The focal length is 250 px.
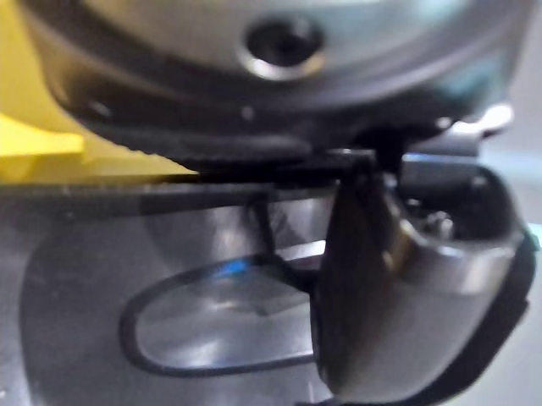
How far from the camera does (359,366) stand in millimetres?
68

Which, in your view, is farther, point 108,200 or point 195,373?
point 195,373

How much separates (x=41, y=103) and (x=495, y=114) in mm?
133

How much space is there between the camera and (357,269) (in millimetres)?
62

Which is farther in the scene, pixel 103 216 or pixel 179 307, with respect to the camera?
pixel 179 307

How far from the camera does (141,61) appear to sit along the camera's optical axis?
44 millimetres

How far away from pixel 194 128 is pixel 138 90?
0.039ft

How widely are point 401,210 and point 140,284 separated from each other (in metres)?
0.125

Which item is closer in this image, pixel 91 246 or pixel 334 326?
pixel 334 326

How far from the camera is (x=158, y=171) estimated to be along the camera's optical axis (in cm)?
9.8

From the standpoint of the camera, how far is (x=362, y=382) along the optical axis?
0.071 metres

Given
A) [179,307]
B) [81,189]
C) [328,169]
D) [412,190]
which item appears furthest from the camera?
[179,307]

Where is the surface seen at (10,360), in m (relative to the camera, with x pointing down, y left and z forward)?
(0.071, 0.133, 0.118)

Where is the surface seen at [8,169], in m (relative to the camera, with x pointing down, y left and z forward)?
(-0.017, 0.097, 0.088)

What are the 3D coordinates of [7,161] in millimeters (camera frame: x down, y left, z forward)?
(-19, 95, 86)

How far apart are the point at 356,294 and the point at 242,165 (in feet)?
0.162

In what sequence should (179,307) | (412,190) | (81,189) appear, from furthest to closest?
(179,307) > (81,189) > (412,190)

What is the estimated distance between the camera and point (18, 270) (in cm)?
10.5

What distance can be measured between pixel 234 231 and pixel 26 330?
0.355 feet

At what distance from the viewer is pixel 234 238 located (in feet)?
0.399

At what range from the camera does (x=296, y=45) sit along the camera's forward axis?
0.043 meters

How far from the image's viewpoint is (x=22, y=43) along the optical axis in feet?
0.276

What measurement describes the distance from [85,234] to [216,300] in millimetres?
68
